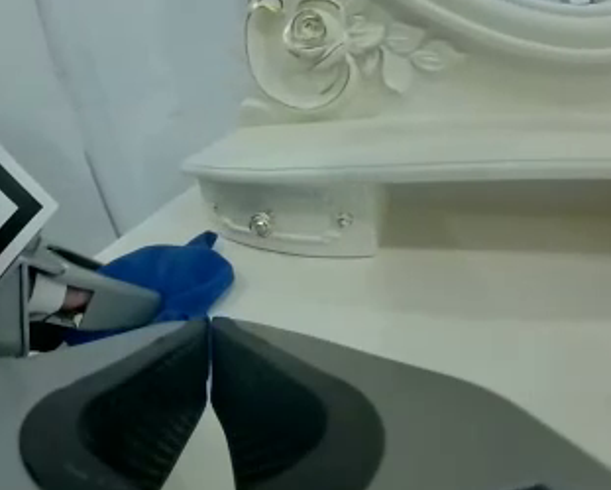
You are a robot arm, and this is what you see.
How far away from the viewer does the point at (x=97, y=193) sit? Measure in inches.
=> Approximately 23.8 in.
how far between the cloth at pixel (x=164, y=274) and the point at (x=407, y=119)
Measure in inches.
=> Approximately 10.5 in.
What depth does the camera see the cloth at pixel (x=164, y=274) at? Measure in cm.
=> Approximately 21.7 cm.
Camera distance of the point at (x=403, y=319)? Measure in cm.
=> Approximately 21.7 cm.
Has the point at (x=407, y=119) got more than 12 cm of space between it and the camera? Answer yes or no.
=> Yes.
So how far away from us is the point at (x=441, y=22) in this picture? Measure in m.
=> Approximately 0.216 m.
